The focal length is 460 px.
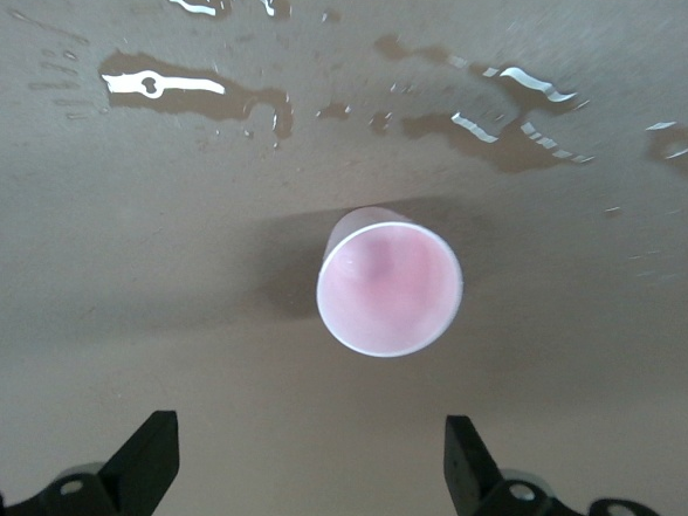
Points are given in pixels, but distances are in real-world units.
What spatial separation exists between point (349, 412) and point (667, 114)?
312 millimetres

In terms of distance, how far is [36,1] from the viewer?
0.255m

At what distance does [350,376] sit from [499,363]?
0.119 m

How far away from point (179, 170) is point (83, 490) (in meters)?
0.225

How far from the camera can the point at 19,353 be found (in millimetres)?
326

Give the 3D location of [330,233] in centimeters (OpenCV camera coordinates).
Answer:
(-0.9, -1.7, 31.3)

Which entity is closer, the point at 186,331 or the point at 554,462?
the point at 186,331

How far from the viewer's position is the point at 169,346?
33.3 centimetres

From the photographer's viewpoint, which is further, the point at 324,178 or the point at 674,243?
the point at 674,243

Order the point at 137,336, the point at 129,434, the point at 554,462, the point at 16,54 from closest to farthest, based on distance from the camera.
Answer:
the point at 16,54, the point at 137,336, the point at 129,434, the point at 554,462

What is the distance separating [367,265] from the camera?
0.321 meters

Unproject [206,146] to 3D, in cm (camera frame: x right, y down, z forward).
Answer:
(-8.7, -7.0, 28.8)

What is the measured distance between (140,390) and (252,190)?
181 mm

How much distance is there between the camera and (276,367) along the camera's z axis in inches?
13.64

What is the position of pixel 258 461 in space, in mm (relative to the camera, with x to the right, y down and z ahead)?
(-72, 171, 375)

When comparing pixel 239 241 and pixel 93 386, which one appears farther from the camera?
pixel 93 386

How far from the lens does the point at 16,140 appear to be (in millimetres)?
278

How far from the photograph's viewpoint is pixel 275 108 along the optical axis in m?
0.284

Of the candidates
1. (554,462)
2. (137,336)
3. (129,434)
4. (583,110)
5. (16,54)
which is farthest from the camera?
(554,462)

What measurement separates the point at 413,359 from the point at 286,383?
3.99 inches

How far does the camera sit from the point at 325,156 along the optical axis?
11.64 inches

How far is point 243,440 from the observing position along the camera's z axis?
14.44 inches

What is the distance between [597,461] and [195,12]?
473 mm
